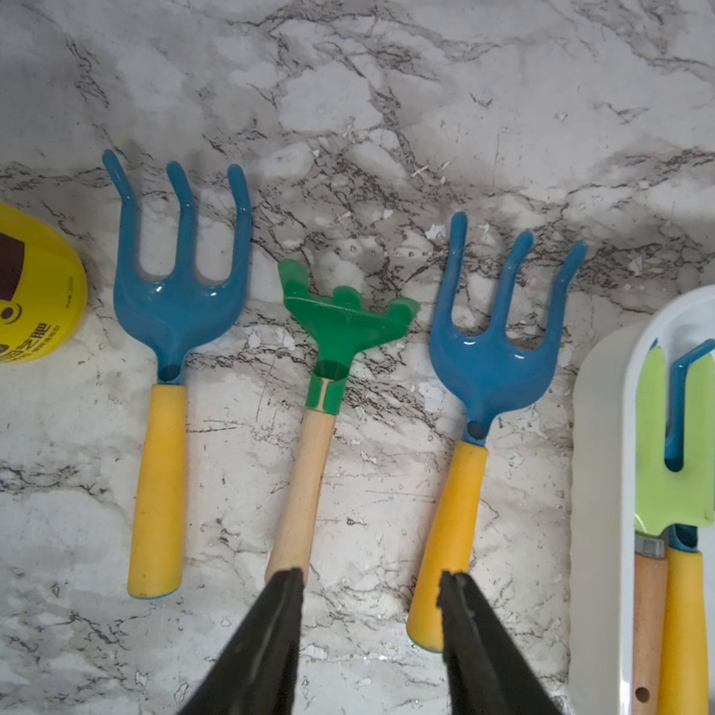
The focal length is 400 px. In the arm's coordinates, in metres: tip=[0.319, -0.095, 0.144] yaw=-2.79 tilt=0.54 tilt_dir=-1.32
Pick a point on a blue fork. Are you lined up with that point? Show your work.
Blue fork: at (175, 314)
Spot straight below the gripper: (354, 473)
Gap right in the image ≈ -0.098 m
Gap up in the image ≈ 0.085 m
Image right, in the arm's axes = (cos(yaw), sin(yaw)) = (cos(-2.79), sin(-2.79)) = (-0.939, -0.344)
Image up, in the arm's axes = (-sin(yaw), cos(yaw)) = (0.344, -0.939)
Move = gap right * image right + gap up * image up = -0.098 * (-0.939, -0.344) + 0.085 * (0.344, -0.939) = (0.121, -0.046) m
Goal = tip + move = (0.319, -0.095) + (0.121, -0.046) = (0.440, -0.141) m
Length of the move = sqrt(0.121^2 + (-0.046)^2) = 0.129 m
Lined up (within 0.02 m)? 0.129 >= 0.02, so no
